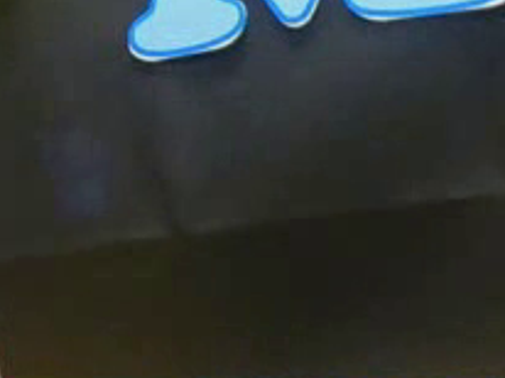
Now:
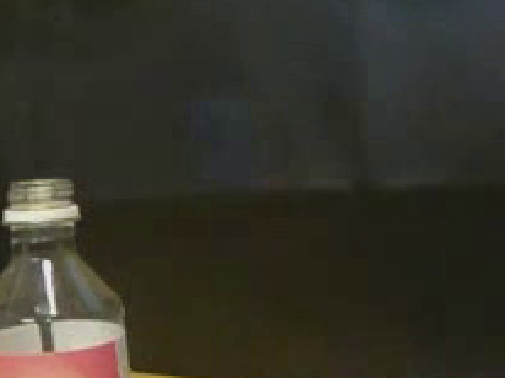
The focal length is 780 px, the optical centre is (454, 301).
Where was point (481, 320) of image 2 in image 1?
[279, 330]
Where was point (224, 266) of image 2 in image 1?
[75, 307]
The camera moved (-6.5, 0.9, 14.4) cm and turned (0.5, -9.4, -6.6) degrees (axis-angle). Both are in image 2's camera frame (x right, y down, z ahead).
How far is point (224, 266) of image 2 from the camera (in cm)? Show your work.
In image 1: (75, 307)
Lens distortion: too large to triangulate
Depth by eye ≈ 60.3 cm
